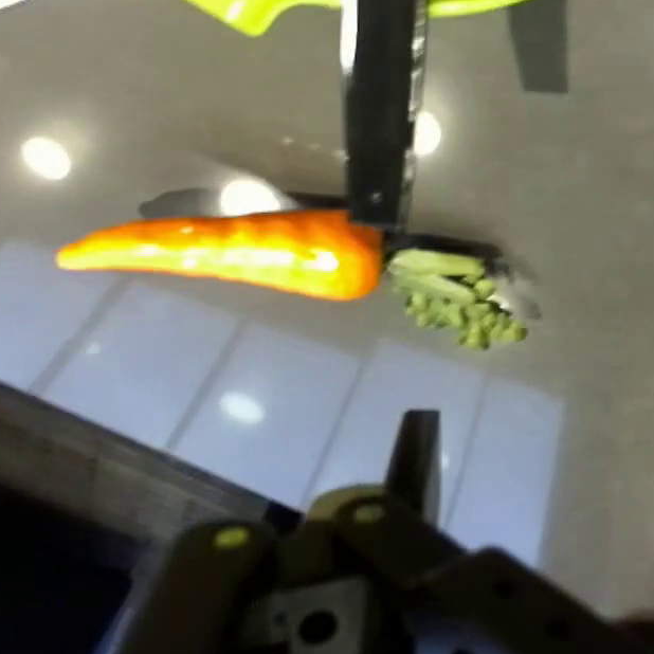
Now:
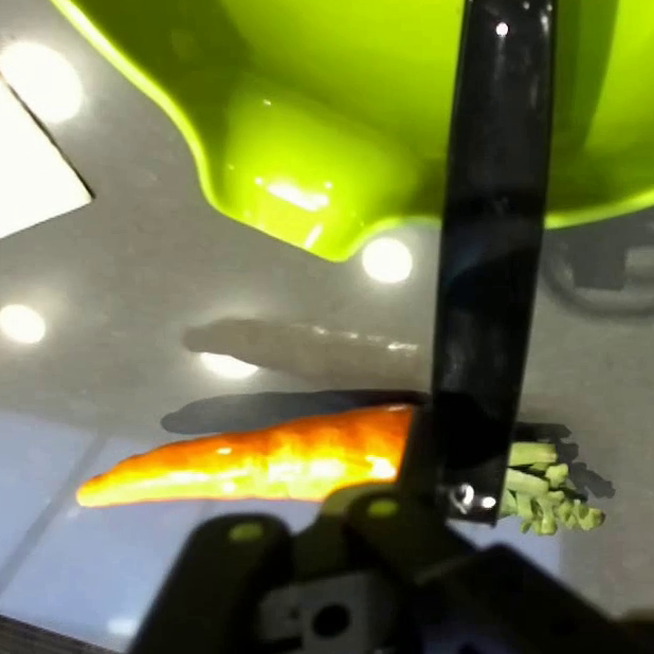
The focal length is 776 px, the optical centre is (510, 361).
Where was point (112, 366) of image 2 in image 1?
[94, 151]
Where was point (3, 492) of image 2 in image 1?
[1, 266]
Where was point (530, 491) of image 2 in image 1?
[460, 301]
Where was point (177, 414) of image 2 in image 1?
[152, 202]
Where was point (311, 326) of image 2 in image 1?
[274, 129]
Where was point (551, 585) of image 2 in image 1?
on the gripper
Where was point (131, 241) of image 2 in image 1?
[108, 27]
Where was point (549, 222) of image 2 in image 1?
[430, 11]
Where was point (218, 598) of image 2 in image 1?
on the gripper
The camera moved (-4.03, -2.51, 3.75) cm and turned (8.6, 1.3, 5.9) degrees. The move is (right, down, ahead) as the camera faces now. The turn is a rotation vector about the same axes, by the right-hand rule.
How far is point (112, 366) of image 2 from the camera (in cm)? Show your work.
Match in image 1: (94, 151)
Lens distortion: small
With the camera's turn undone = (94, 151) rotated by (-8.6, -1.3, -5.9) degrees = (68, 314)
Shift in y = 314 − 366 = -52 px
Pixels from centre = 314 − 361 = -47 px
Depth = (focal length × move down − pixels from centre × move ahead) ÷ shift = (776 × (-2.51) − (-47) × 3.75) ÷ (-52) = (-1947.76 − (-176.25)) ÷ (-52) = -1771.51 ÷ (-52) = 34.1 cm
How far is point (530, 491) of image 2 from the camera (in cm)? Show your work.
Match in image 1: (460, 301)
Lens distortion: small
With the camera's turn undone = (460, 301) rotated by (-8.6, -1.3, -5.9) degrees = (442, 424)
Shift in x = 442 − 530 = -88 px
Pixels from centre = 442 − 510 = -68 px
Depth = (focal length × move right − pixels from centre × move ahead) ÷ shift = (776 × (-4.03) − (-68) × 3.75) ÷ (-88) = (-3127.28 − (-255)) ÷ (-88) = -2872.28 ÷ (-88) = 32.6 cm
